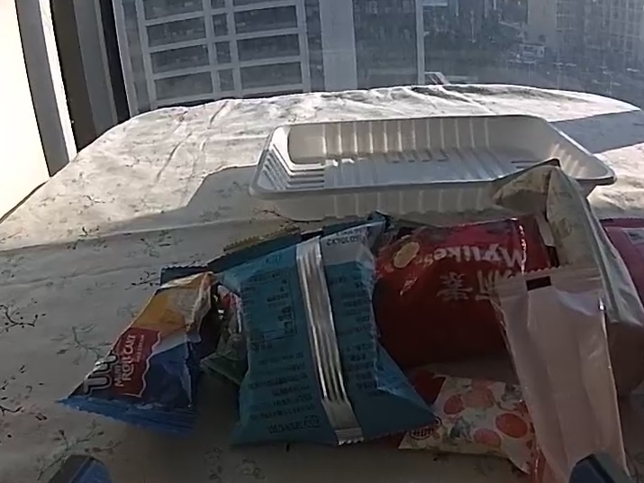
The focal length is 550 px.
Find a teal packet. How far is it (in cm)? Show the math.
Location: (321, 341)
Edges: (287, 244), (336, 444)
Span in pixels = sqrt((336 - 287)^2 + (444 - 244)^2) = 206 px
Real span ≈ 8.4 cm
Depth = focal length * real span / span in pixels = 550 * 8.4 / 206 = 22.4 cm
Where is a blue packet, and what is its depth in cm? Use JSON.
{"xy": [149, 369], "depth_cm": 21.7}
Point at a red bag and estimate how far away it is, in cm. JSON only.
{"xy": [456, 296], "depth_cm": 23.4}
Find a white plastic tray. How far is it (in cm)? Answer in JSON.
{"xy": [429, 161], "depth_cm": 50.4}
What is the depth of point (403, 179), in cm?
46.1
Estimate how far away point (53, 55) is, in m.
0.703
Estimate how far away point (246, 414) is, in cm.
20.9
